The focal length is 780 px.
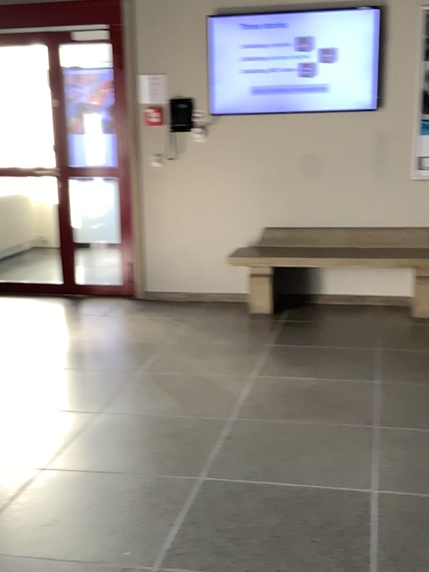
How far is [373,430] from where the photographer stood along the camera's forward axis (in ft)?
11.8

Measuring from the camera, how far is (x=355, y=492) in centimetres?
298

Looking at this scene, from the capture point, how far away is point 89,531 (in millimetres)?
2721

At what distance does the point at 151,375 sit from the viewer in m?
4.49

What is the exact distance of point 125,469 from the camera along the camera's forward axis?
3224 mm

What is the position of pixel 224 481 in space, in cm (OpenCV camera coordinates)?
(4, 79, 310)

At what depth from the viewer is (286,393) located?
4.12 meters

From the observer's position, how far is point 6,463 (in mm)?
3320

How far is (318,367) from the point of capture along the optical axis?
4538 millimetres

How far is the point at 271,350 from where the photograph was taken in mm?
4942
